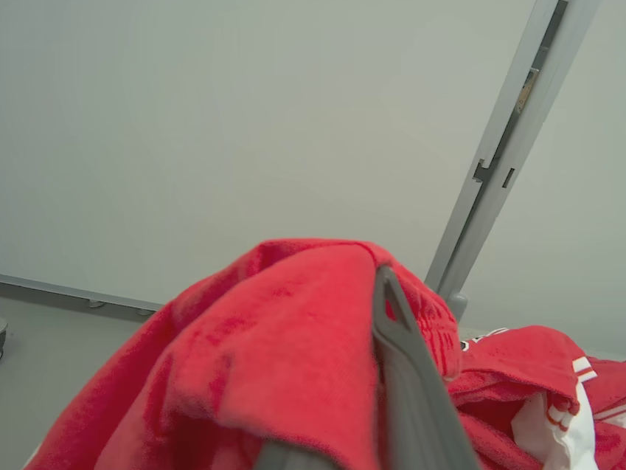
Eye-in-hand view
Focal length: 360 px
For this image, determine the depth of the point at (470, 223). 61.8 cm.
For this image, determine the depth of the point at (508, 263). 63.8 cm.
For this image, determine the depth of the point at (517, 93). 51.7 cm.
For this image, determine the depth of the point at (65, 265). 71.8 cm.
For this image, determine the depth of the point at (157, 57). 53.9 cm.
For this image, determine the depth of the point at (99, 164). 62.1 cm.
